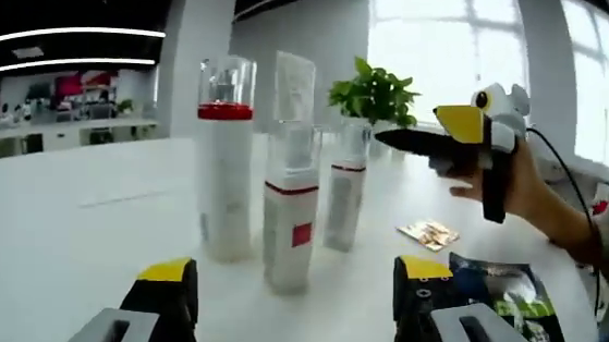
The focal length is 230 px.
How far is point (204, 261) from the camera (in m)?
0.173
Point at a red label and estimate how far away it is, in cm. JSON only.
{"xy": [302, 234], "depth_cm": 14.0}
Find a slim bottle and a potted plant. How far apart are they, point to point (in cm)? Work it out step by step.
Slim bottle: pixel (345, 191), depth ≈ 19.4 cm
Potted plant: pixel (372, 93), depth ≈ 79.8 cm
Gap across the image ≈ 36.7 cm
Depth gap = 79.8 - 19.4 = 60.4 cm
Total distance = √(gap across the image² + depth gap²) = √(36.7² + 60.4²) = 70.7 cm
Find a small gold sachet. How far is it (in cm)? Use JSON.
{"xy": [428, 233], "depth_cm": 23.3}
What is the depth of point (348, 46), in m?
2.375
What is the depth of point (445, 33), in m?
1.657
